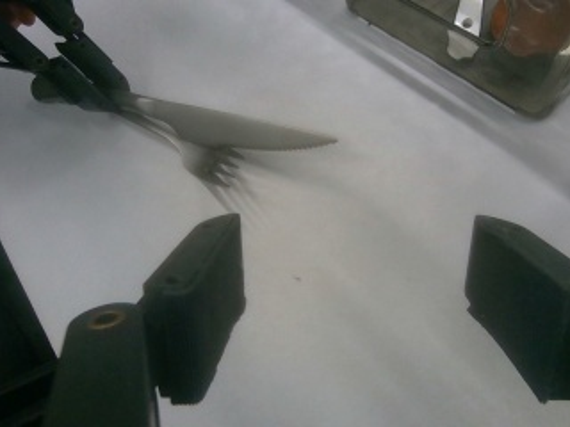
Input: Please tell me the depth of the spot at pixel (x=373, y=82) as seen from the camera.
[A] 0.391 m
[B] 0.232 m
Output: B
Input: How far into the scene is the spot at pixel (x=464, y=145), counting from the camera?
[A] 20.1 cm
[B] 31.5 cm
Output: A
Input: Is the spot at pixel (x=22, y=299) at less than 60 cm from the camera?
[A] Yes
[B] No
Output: A
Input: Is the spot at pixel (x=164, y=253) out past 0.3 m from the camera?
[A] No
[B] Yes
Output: A
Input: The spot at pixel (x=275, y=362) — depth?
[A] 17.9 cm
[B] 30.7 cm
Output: A
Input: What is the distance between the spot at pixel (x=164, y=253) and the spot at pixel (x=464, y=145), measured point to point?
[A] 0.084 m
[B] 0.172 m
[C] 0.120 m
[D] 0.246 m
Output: B
